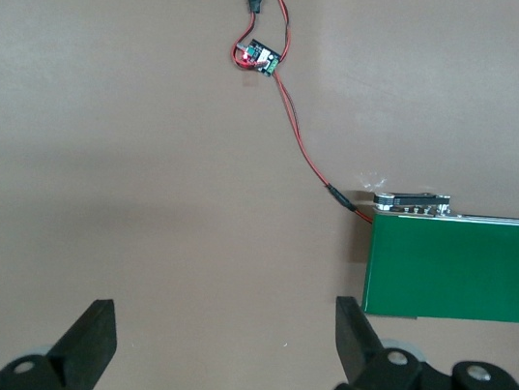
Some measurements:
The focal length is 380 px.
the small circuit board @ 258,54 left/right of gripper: Right
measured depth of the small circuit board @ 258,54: 54.1 centimetres
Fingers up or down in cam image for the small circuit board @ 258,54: Up
